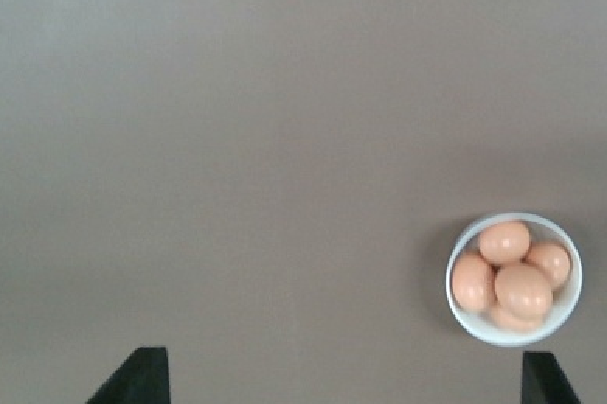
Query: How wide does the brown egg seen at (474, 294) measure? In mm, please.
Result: Around 34 millimeters
